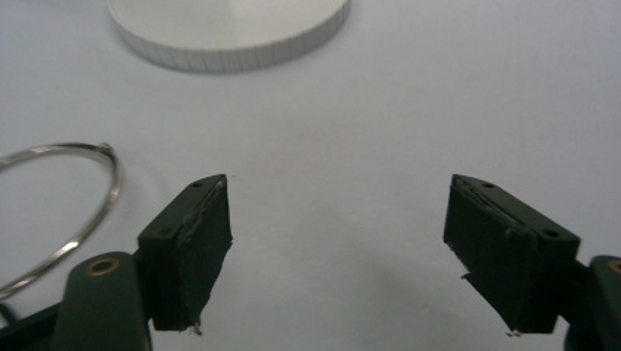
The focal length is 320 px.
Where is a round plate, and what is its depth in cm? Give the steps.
Pixel: (196, 35)
Edges: (122, 36), (331, 36)
Apparent size = 331 - 122 = 209 px
True size: about 13.0 cm
Distance = focal length * true size / apparent size = 320 * 13.0 / 209 = 19.9 cm
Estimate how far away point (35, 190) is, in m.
0.14
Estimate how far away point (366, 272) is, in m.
0.12
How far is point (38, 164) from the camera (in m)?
0.15
